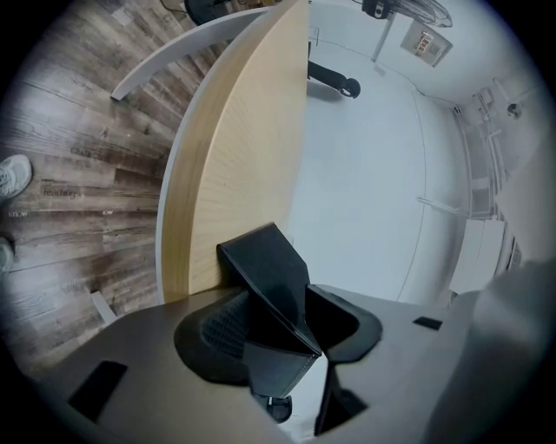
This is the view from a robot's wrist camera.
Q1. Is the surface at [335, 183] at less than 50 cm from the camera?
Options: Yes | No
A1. No

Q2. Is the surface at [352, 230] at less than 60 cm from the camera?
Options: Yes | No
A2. No

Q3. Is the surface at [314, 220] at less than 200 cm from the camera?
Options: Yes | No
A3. Yes

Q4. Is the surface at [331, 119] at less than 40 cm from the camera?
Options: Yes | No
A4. No

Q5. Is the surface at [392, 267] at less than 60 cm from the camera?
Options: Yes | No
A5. No

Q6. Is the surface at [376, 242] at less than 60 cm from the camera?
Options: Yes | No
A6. No

